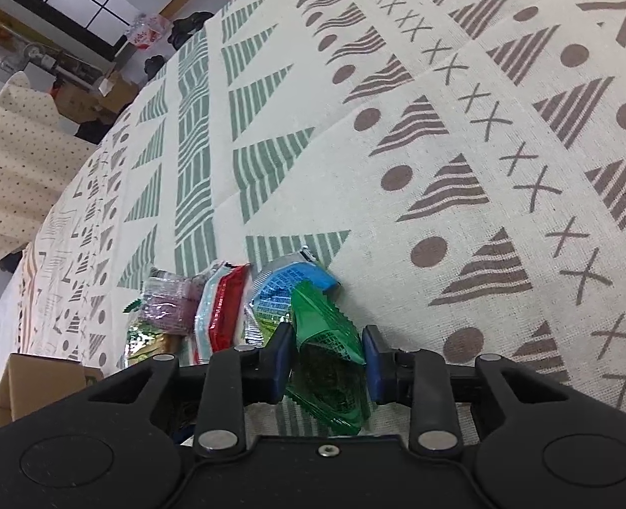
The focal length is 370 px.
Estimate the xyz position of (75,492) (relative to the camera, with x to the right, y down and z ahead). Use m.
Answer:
(-0.035, 0.035, 0.038)

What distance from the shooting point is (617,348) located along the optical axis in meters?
0.098

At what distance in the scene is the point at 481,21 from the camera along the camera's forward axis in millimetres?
170

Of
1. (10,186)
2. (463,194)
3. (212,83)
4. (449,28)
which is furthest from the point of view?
(10,186)

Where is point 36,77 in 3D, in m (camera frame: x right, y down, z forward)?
(-2.072, -1.272, 1.967)

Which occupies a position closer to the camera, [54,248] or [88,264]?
[88,264]

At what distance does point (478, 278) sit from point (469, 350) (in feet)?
0.096

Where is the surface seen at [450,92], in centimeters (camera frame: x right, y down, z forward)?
(7.2, -8.5, 17.5)

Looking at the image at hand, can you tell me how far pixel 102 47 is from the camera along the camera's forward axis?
246.3 centimetres

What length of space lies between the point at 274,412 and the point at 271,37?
304 mm

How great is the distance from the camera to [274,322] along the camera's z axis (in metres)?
0.149

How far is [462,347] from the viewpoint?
0.137 metres

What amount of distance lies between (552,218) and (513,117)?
0.055m

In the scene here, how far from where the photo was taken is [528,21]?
0.151 metres

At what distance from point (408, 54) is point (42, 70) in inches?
120.23

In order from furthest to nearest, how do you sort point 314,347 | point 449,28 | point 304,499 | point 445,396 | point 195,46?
point 195,46 > point 449,28 > point 314,347 > point 445,396 > point 304,499

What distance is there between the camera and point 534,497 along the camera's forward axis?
0.038 metres

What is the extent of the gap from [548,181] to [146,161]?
390 mm

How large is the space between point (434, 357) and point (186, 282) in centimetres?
17.9

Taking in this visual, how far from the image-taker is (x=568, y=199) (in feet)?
0.411

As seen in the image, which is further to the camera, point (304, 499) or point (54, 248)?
point (54, 248)

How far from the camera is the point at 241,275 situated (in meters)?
0.221

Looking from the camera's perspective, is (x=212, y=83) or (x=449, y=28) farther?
(x=212, y=83)
